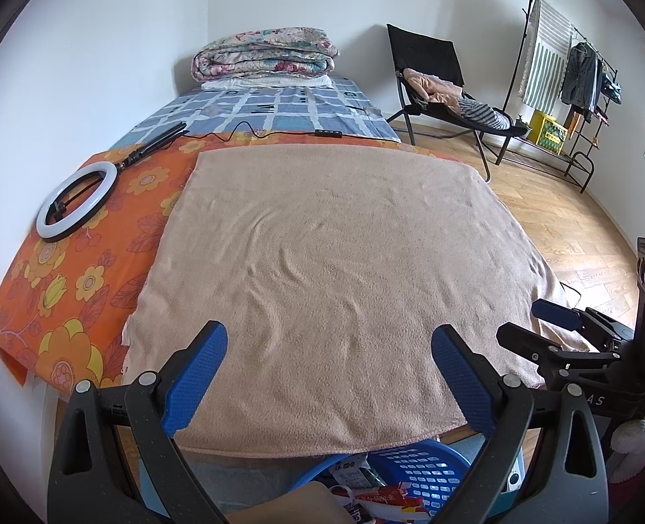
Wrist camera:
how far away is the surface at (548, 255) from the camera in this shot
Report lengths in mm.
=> 847 mm
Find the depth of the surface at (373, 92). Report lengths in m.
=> 1.486 m
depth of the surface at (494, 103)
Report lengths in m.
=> 1.373 m
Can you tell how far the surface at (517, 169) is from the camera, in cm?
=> 144.7 cm
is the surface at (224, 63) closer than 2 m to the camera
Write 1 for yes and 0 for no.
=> 1
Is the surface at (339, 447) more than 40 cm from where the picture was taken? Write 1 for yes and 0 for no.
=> 0
